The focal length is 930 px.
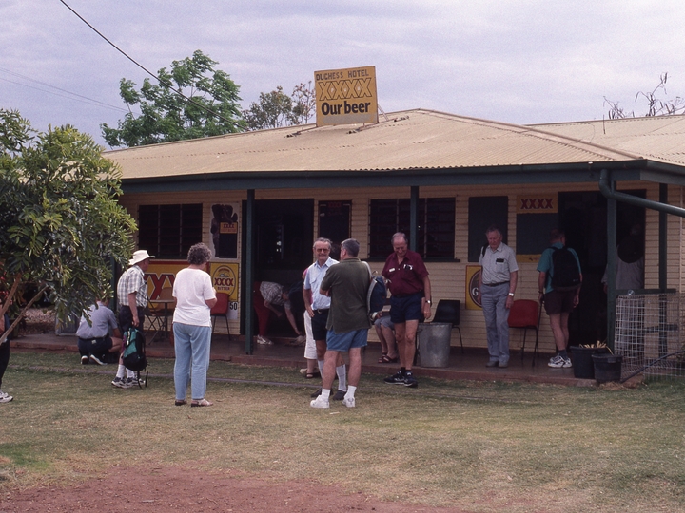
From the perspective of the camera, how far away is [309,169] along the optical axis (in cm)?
1178

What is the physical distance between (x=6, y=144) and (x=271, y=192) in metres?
8.36

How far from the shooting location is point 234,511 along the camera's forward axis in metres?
5.54

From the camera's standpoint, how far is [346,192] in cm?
1422

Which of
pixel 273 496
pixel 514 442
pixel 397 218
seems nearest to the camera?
pixel 273 496

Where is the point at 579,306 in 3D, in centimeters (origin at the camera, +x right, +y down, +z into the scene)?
(326, 69, 1282)

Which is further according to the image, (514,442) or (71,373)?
(71,373)

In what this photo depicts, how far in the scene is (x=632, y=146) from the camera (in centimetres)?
1234

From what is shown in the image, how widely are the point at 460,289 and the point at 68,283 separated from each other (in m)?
7.66

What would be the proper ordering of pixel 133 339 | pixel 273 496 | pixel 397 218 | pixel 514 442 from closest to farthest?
pixel 273 496 < pixel 514 442 < pixel 133 339 < pixel 397 218

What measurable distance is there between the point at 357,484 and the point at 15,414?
160 inches

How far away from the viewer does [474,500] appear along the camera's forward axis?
18.7 ft

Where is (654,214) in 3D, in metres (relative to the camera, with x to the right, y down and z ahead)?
(4.02, -0.55, 12.07)

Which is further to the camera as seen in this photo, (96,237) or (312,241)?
(312,241)

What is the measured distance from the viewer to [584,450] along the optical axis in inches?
266

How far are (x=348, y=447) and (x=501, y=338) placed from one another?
4665 mm

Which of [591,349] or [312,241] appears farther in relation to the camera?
[312,241]

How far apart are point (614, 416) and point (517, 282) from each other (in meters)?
4.02

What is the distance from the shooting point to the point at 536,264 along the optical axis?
42.1 feet

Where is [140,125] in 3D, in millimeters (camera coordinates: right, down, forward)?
(-7535, -4876, 34502)

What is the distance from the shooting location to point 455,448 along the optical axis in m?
6.86

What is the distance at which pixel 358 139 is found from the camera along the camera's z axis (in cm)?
1476

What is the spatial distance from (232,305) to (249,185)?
3333 mm
